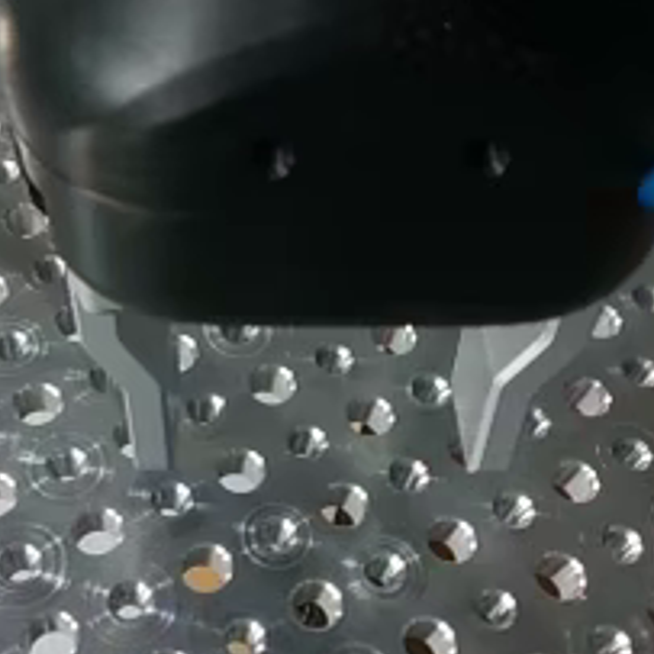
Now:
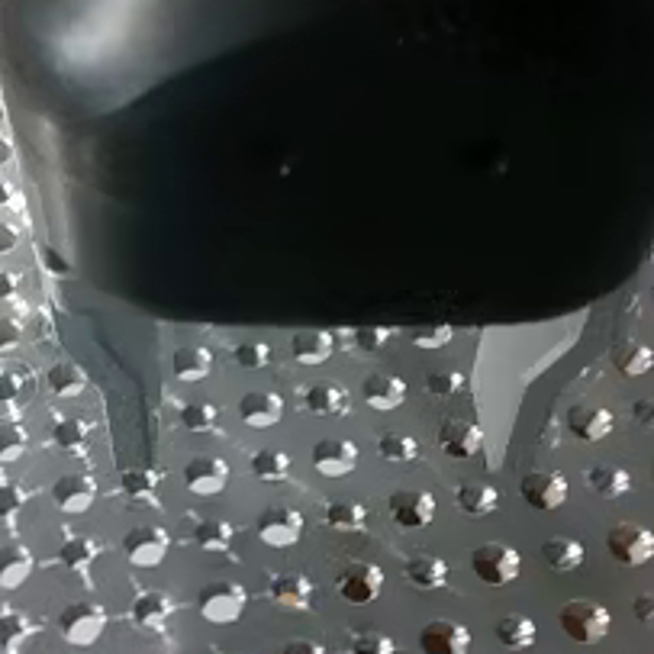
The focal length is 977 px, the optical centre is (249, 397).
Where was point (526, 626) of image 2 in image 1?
out of view
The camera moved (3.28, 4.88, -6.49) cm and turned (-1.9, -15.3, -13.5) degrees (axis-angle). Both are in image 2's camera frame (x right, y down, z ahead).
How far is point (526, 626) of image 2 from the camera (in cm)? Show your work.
Match in image 1: out of view, so can't triangulate
Depth ≈ 19.6 cm
